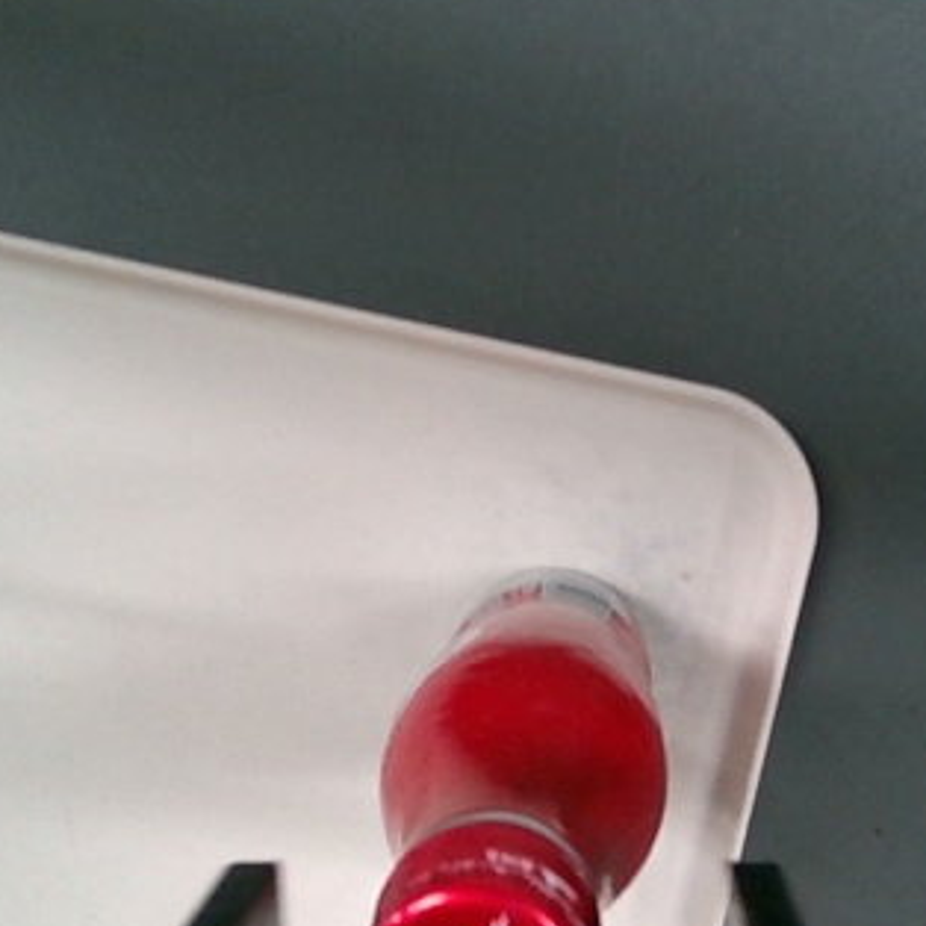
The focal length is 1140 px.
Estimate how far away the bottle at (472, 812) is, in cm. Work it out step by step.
True span ≈ 4.5 cm
Endpoints: (380, 775), (632, 876)
Span in the image = √((632 - 380)² + (876 - 775)²) = 271 px
Depth = focal length · true span / span in the image = 1140 · 4.5 / 271 = 18.9 cm
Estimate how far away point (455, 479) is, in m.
0.312
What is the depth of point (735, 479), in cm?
31.0
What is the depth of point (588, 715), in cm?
18.6
